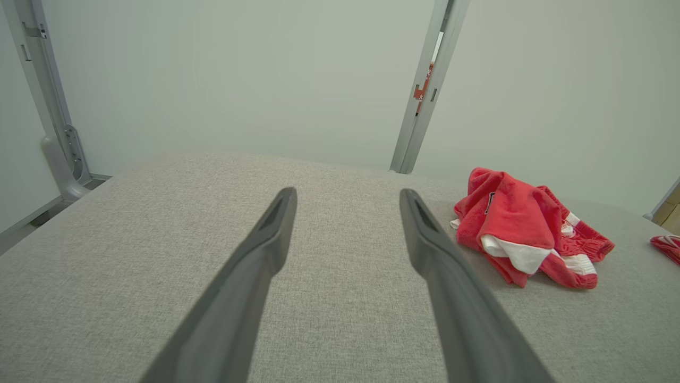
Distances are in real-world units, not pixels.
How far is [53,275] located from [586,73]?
109.7cm

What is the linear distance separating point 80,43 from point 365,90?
753 millimetres

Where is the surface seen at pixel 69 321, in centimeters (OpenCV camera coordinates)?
(-20.0, 10.2, 17.9)

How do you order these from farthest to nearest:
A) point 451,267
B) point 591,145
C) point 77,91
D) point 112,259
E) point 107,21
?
point 591,145 → point 77,91 → point 107,21 → point 112,259 → point 451,267

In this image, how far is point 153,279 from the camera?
219 millimetres

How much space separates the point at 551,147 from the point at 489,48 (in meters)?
0.38

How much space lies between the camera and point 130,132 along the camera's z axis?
29.48 inches

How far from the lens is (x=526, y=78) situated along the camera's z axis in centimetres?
68.4

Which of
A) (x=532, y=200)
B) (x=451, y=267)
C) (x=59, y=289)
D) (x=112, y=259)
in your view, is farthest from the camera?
(x=532, y=200)

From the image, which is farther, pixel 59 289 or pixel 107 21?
pixel 107 21

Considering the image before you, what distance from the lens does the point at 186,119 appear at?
734 mm

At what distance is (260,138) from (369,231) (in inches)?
21.96

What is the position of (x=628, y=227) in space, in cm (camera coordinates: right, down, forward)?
(53.9, 8.4, 45.6)

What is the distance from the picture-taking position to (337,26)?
63.0 centimetres

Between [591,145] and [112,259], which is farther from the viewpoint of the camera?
[591,145]

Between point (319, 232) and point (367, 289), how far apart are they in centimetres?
8.5

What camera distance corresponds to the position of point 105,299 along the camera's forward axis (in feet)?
0.65

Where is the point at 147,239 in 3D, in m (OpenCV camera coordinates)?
(-0.194, 0.057, 0.257)

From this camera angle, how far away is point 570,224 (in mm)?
365

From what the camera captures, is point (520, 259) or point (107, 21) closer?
point (520, 259)

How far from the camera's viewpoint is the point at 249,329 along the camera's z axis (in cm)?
6.5

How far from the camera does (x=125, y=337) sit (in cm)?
17.8

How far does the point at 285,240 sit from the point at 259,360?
0.485 ft
